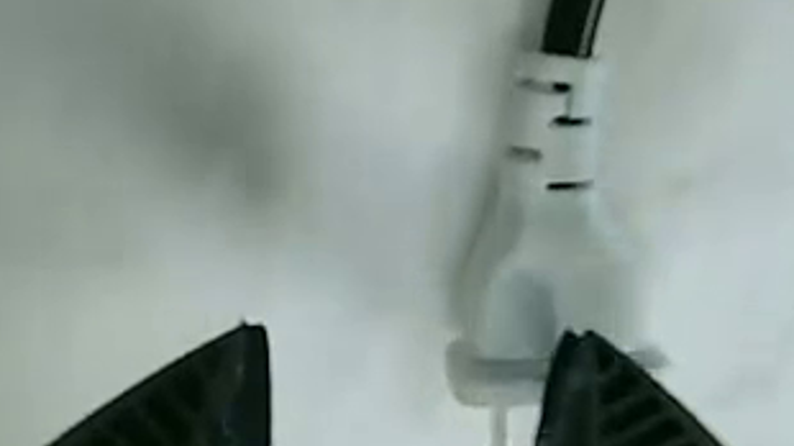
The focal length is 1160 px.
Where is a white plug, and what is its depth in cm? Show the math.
Position in the image: (546, 272)
Edges: (460, 292), (634, 259)
Size in pixels = sqrt((634 - 460)**2 + (292 - 259)**2) = 177 px
Real size ~ 2.1 cm
Distance from the camera = focal length * real size / size in pixels = 1160 * 2.1 / 177 = 13.8 cm
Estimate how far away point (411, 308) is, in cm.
14.3
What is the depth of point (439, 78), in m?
0.131
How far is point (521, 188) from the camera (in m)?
0.135
